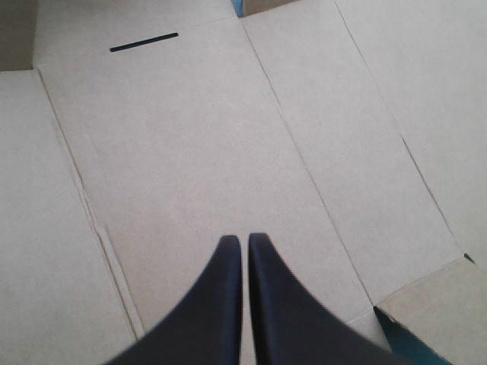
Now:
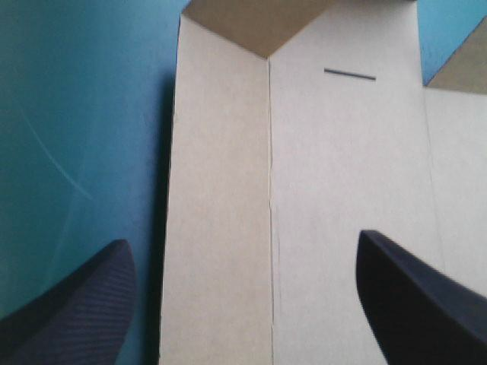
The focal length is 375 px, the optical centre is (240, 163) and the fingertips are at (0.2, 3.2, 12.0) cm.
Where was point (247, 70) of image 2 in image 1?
[5, 92]
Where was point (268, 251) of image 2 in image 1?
[109, 279]
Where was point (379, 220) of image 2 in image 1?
[234, 189]
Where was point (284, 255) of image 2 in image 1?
[131, 275]
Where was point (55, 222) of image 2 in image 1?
out of view
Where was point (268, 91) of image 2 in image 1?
[49, 103]
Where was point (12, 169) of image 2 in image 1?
out of view
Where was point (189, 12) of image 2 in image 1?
out of view
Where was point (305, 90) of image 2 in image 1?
[95, 83]
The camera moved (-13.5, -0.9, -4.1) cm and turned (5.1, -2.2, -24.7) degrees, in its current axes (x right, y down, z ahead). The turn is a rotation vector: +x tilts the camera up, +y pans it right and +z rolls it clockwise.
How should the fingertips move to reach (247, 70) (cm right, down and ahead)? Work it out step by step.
Same point in image 1: (5, 92)
Lens distortion: small
Corrected for the turn = (5, 92) rotated by (-5.1, 2.2, 24.7) degrees = (71, 42)
Disparity in x = 71 - 247 = -176 px
Pixels from centre = 71 - 240 = -169 px
Depth = (focal length * move right - pixels from centre * move ahead) / disparity = (375 * (-13.5) - (-169) * (-4.1)) / (-176) = (-5062.5 - 692.9) / (-176) = -5755.4 / (-176) = 32.7 cm
Right of the camera = (x - centre x) * depth / focal length = (247 - 240) * 32.7 / 375 = 0.6 cm
Down from the camera = (y - centre y) * depth / focal length = (70 - 163) * 32.7 / 375 = -8.1 cm
Offset = (right, down, depth) - fingertips = (0.6, -8.1, 32.7) - (0.2, 3.2, 12.0) = (0.4, -11.3, 20.7) cm
Between the fingers? no
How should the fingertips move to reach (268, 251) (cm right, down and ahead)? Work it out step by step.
Same point in image 1: (109, 279)
Lens distortion: small
Corrected for the turn = (109, 279) rotated by (-5.1, 2.2, 24.7) degrees = (78, 250)
Disparity in x = 78 - 268 = -190 px
Pixels from centre = 78 - 240 = -162 px
Depth = (focal length * move right - pixels from centre * move ahead) / disparity = (375 * (-13.5) - (-162) * (-4.1)) / (-190) = (-5062.5 - 664.2) / (-190) = -5726.7 / (-190) = 30.1 cm
Right of the camera = (x - centre x) * depth / focal length = (268 - 240) * 30.1 / 375 = 2.2 cm
Down from the camera = (y - centre y) * depth / focal length = (251 - 163) * 30.1 / 375 = 7.1 cm
Offset = (right, down, depth) - fingertips = (2.2, 7.1, 30.1) - (0.2, 3.2, 12.0) = (2.0, 3.9, 18.1) cm
Between the fingers? no
